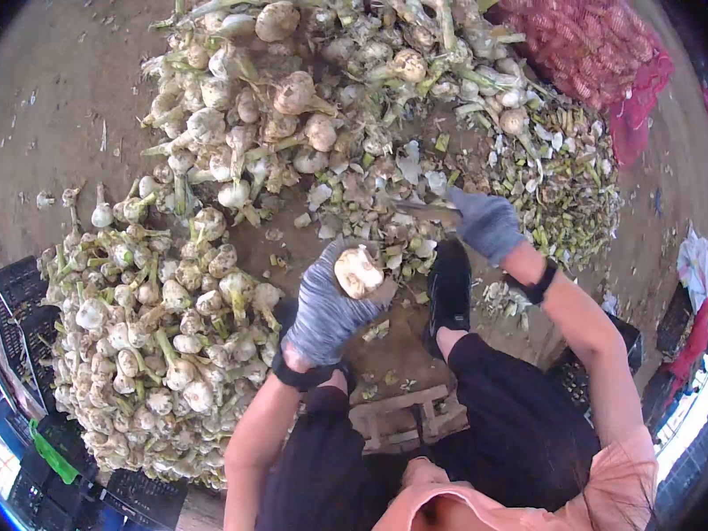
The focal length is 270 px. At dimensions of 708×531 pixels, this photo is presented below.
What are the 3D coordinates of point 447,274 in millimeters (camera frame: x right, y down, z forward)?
(177, 16, 494)

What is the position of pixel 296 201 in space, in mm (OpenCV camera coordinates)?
(-100, -113, 464)

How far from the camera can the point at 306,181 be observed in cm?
45.2

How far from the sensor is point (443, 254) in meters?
0.49

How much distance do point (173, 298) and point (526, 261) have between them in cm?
56.2

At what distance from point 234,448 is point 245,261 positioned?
1.094 ft

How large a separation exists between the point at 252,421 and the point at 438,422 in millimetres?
510

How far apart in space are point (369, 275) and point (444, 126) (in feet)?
1.22

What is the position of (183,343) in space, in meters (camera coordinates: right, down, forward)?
(-0.298, 0.136, 0.393)

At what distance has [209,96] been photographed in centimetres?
30.5

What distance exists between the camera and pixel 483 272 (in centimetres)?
54.4

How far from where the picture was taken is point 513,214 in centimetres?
33.4

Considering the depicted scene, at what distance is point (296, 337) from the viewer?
277 millimetres

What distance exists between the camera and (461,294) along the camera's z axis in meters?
0.49

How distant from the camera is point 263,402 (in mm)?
276

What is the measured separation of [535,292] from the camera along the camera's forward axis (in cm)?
31.2
